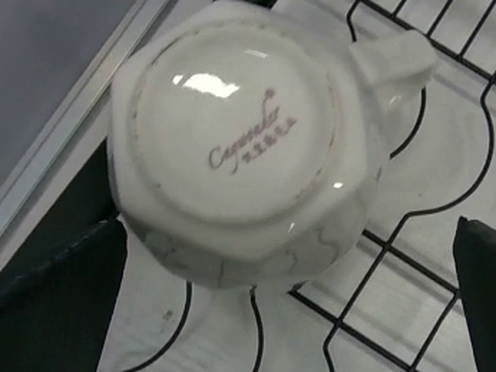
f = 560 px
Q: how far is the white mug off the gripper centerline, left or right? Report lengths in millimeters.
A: Left: 8mm
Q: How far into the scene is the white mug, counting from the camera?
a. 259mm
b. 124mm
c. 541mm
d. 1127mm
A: b.
